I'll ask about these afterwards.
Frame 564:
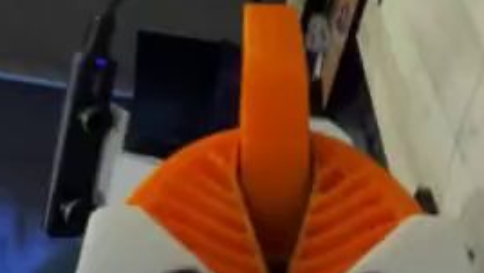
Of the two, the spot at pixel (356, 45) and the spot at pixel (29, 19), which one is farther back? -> the spot at pixel (29, 19)
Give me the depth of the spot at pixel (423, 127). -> roughly 2.1 ft
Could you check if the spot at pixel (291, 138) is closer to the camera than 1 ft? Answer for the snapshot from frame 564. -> yes
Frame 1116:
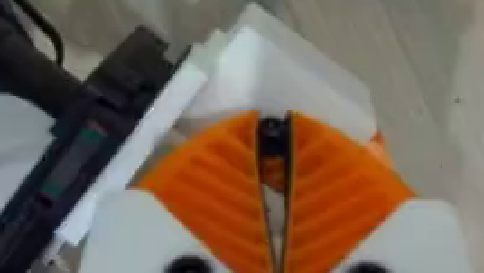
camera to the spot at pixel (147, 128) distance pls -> roughly 0.6 ft
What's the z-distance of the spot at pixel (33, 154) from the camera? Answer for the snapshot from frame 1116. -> roughly 0.6 ft
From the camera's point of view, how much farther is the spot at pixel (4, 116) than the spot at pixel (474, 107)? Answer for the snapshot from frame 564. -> roughly 8.8 ft
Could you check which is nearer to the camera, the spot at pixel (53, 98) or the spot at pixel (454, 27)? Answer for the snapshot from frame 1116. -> the spot at pixel (53, 98)
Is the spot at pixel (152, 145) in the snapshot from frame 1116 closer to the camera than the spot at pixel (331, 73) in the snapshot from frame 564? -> yes
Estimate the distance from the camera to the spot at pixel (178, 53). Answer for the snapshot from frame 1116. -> roughly 1.3 ft
